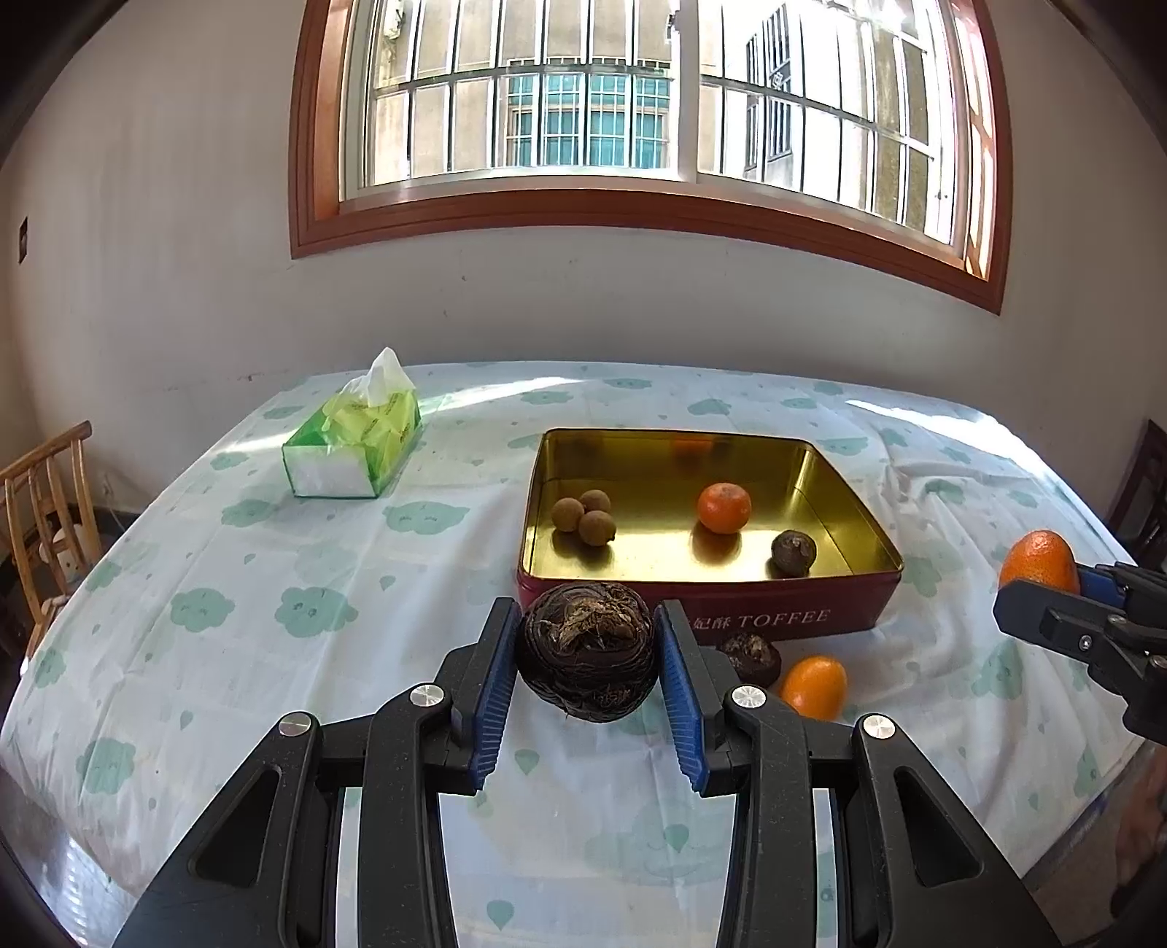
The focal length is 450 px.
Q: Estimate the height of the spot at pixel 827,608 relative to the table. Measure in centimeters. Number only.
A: 2.5
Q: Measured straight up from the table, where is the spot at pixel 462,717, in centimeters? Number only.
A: 13.0
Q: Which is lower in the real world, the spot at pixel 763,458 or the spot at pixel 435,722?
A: spot at pixel 763,458
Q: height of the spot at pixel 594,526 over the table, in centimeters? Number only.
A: 1.7
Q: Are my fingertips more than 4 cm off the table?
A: Yes
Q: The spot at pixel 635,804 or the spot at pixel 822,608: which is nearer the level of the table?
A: spot at pixel 635,804
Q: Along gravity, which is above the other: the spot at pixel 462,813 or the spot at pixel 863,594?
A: spot at pixel 863,594
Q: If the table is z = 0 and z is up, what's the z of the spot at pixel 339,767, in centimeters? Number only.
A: 12.8
